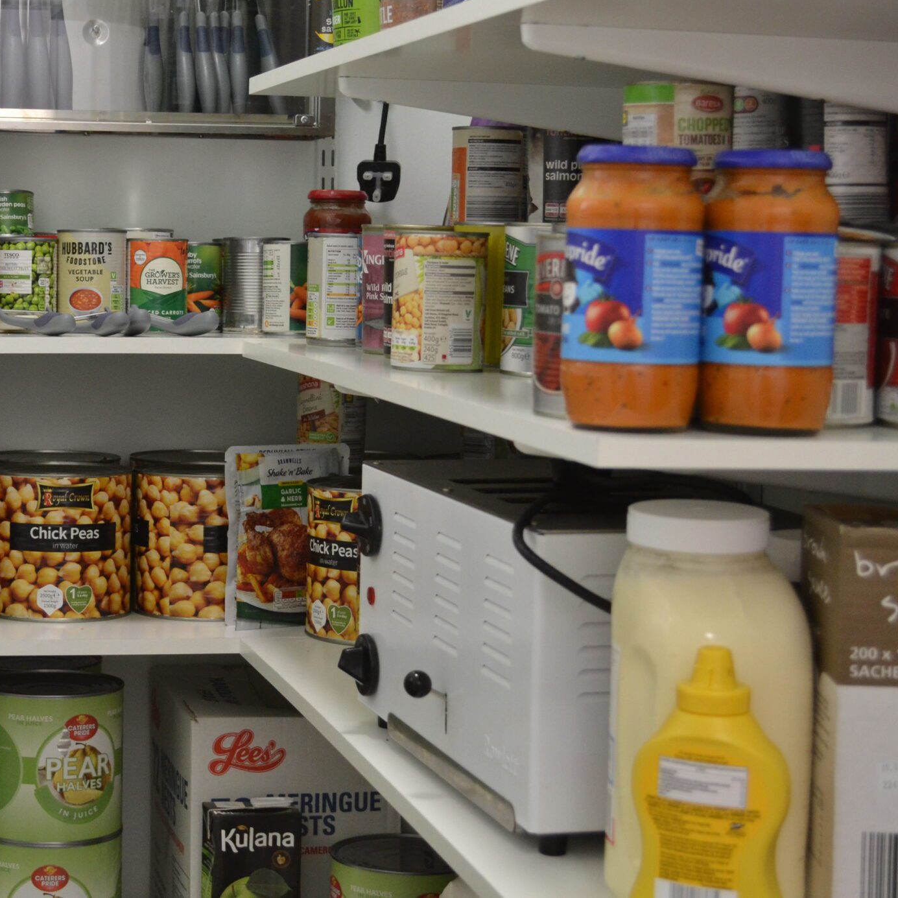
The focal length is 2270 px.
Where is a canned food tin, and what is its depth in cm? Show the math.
Location: (854, 331)
Endpoints: (851, 424), (858, 229)
Size in the image = √((858 − 851)² + (424 − 229)²) = 195 px
Actual size ≈ 11.5 cm
Distance = focal length × actual size / size in the image = 2270 × 11.5 / 195 = 133.9 cm
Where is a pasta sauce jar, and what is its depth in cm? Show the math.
Location: (633, 288)
Endpoints: (627, 427), (637, 145)
Size in the image = √((637 − 627)² + (427 − 145)²) = 282 px
Actual size ≈ 16.3 cm
Distance = focal length × actual size / size in the image = 2270 × 16.3 / 282 = 131.2 cm
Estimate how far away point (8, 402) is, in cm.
223.5
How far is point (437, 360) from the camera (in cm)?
165.3
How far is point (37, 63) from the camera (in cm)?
213.4
